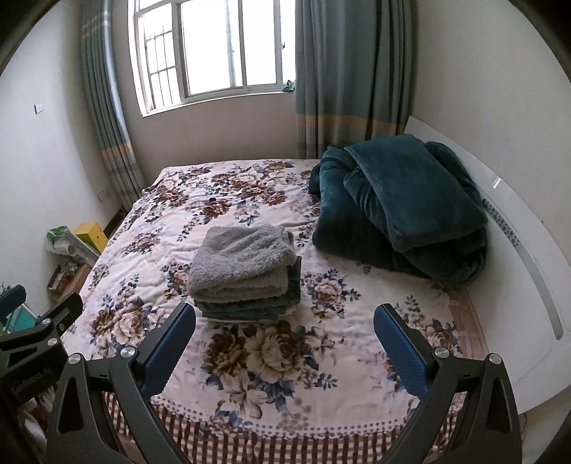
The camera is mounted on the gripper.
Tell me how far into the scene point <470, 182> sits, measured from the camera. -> 755 mm
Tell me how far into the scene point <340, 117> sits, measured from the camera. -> 1341 mm
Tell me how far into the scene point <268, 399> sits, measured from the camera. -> 498 mm
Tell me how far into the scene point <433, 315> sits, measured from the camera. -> 667 mm
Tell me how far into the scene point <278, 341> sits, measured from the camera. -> 635 mm
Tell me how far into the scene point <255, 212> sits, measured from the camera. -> 1070 mm
